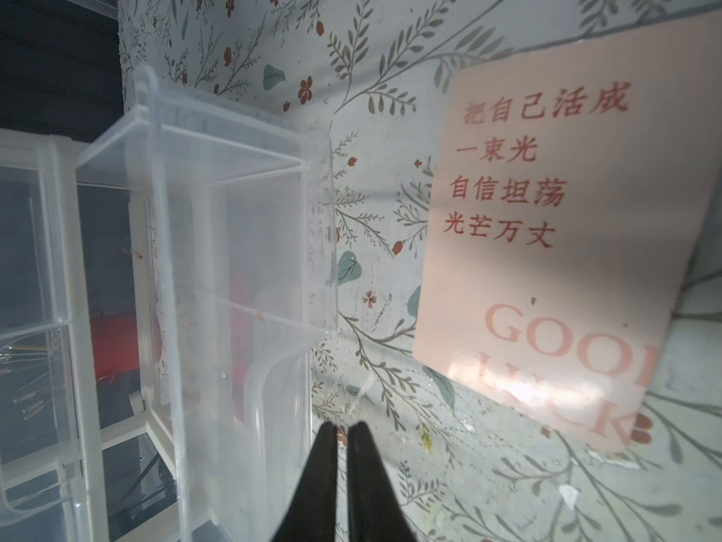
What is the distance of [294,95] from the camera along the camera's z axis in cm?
22.5

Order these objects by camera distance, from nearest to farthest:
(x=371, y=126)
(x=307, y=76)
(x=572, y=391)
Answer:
(x=572, y=391)
(x=371, y=126)
(x=307, y=76)

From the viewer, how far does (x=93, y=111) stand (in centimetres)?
52.6

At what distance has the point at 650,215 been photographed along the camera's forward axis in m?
0.11

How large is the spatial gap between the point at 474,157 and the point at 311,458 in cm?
13.5

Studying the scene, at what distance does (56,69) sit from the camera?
0.48m

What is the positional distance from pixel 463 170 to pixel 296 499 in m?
0.14

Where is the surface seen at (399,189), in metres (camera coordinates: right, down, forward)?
(0.021, -0.044, 0.175)

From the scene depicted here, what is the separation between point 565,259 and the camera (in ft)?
0.42

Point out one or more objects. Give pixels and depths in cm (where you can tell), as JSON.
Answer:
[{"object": "pale peach postcard", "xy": [559, 244], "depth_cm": 12.9}, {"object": "clear drawer", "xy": [231, 235]}]

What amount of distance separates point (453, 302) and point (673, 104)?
0.10 m

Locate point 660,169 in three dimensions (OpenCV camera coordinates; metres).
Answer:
(0.102, -0.033, 0.109)

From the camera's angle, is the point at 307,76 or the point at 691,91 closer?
the point at 691,91

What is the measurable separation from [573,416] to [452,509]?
0.09 metres

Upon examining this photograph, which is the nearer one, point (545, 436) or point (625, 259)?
point (625, 259)

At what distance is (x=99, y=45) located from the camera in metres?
0.52

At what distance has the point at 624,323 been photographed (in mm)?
119

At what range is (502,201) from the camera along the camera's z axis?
5.57 inches
